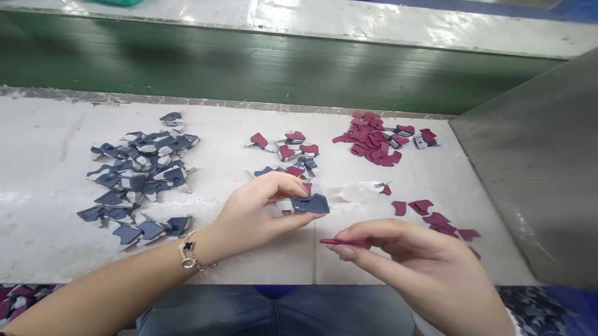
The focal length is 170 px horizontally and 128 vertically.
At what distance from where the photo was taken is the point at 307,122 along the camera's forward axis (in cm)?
37.8

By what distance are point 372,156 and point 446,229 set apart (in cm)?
20.1

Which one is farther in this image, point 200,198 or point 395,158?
point 395,158

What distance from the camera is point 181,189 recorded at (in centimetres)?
23.7

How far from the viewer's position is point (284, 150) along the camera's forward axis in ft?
1.03

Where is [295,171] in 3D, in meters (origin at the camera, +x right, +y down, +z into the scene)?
(-0.007, 0.007, 0.284)

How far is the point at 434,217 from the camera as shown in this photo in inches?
13.39

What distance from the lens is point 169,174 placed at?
22.6 cm

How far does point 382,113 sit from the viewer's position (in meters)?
0.44

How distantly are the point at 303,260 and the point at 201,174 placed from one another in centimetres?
24.2

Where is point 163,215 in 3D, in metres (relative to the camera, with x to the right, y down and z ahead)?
(-0.210, 0.100, 0.226)

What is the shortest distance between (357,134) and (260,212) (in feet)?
1.02

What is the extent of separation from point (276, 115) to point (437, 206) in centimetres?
38.6

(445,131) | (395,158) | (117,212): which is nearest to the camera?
(117,212)

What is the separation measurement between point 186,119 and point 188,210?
0.24m

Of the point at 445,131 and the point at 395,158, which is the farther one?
the point at 445,131

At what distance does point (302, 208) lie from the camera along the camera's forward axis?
177 millimetres

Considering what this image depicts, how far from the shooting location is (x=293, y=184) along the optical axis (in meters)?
0.17

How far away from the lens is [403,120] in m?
0.44

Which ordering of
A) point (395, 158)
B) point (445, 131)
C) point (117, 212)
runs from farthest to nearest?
point (445, 131) > point (395, 158) > point (117, 212)

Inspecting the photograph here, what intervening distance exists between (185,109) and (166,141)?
5.33 inches

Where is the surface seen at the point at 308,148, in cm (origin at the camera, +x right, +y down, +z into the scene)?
(1.7, -4.9, 32.8)
